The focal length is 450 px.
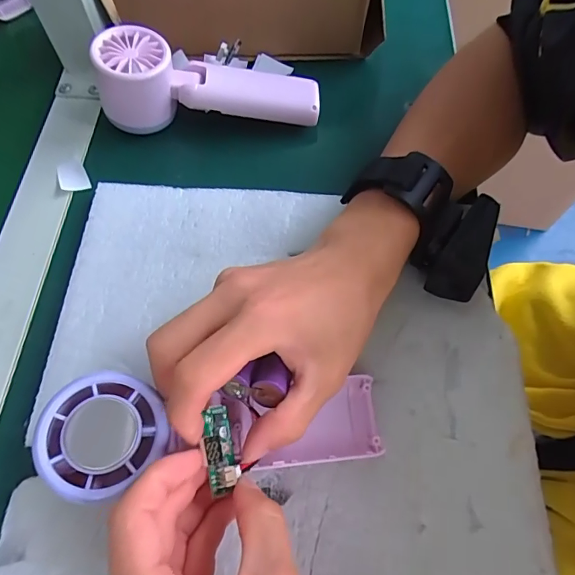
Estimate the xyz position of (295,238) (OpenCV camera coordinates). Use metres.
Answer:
(0.006, -0.033, 0.302)

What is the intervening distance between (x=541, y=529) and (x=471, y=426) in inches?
2.32

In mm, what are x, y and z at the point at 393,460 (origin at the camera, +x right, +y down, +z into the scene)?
(59, 96, 249)

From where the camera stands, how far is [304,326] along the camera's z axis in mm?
204

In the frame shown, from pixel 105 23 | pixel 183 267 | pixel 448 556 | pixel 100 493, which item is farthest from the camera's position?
pixel 105 23

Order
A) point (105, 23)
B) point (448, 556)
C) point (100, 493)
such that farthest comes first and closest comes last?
point (105, 23), point (448, 556), point (100, 493)

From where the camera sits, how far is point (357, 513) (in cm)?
23.7

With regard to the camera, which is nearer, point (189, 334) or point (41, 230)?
point (189, 334)

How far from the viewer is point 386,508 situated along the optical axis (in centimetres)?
23.8

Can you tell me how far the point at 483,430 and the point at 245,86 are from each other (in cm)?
28.8

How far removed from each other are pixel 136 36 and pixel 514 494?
0.382 m

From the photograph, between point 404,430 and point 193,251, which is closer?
point 404,430

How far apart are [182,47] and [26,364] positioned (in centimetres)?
27.5

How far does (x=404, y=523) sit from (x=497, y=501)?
0.052 m

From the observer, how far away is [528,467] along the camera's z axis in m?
0.246

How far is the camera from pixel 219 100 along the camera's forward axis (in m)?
0.328

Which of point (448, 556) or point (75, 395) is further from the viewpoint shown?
point (448, 556)

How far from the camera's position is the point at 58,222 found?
0.319 metres

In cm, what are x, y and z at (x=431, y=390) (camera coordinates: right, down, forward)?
(8.5, 6.1, 26.3)

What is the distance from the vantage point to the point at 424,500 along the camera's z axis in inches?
9.45

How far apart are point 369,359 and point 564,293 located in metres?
0.254

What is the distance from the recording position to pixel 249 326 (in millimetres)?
191

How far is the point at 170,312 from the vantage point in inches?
11.02
